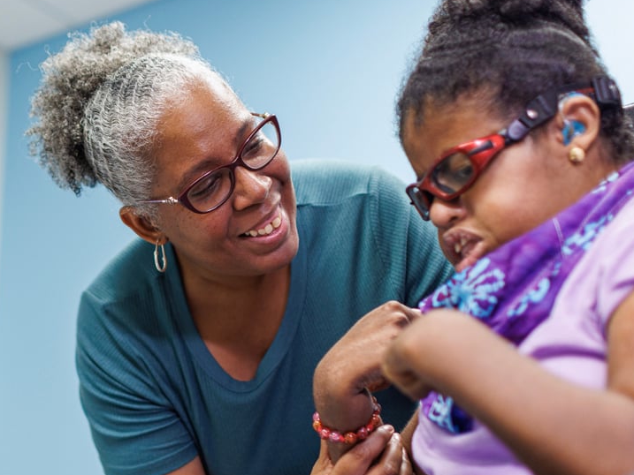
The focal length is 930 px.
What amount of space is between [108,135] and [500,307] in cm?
79

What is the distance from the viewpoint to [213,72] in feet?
4.90

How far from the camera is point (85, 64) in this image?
61.1 inches

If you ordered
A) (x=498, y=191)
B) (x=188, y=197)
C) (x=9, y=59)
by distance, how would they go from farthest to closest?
(x=9, y=59) → (x=188, y=197) → (x=498, y=191)

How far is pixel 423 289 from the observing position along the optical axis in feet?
4.85

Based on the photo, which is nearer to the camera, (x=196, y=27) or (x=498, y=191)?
(x=498, y=191)

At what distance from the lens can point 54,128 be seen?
158cm

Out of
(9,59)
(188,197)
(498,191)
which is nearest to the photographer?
(498,191)

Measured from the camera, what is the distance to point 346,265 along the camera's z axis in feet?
5.09

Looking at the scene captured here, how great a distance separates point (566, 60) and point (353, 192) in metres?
0.64

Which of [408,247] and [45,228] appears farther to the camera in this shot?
[45,228]

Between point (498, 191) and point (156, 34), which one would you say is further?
point (156, 34)

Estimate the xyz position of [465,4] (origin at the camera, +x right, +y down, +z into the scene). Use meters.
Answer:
(0.17, -0.27, 1.09)

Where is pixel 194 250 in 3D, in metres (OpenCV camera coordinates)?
(-0.19, 0.02, 1.47)

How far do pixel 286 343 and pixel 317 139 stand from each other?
1575 mm

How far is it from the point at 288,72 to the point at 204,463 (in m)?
1.83

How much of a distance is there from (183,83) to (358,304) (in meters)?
0.45

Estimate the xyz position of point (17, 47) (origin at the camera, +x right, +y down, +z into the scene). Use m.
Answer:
(-1.26, -0.80, 3.87)

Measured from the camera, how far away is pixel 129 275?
162cm

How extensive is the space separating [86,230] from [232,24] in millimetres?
919

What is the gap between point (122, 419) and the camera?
1.55 metres

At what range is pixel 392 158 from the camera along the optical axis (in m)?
2.85

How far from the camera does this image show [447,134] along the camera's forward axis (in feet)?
3.13
